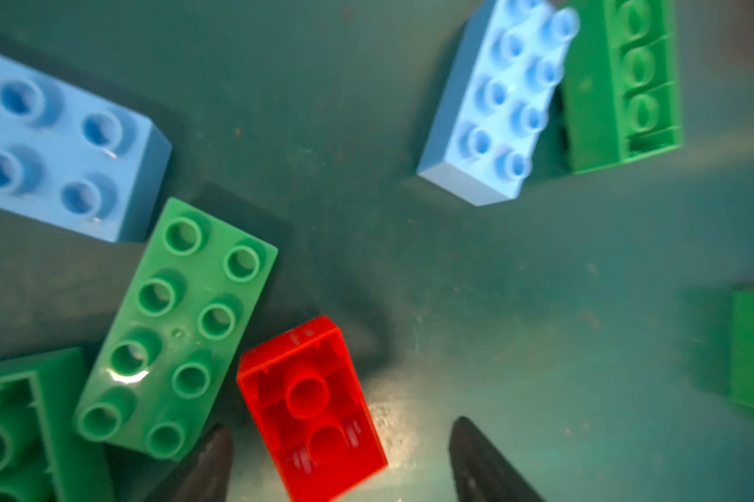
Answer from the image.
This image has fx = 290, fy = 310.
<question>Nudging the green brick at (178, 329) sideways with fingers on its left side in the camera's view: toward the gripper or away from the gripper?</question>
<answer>toward the gripper</answer>
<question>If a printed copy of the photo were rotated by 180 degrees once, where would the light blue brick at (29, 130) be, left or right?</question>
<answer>right</answer>
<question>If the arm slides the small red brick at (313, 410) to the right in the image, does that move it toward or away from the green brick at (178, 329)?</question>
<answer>away from</answer>
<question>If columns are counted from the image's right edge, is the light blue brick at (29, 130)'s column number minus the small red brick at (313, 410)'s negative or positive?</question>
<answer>positive</answer>
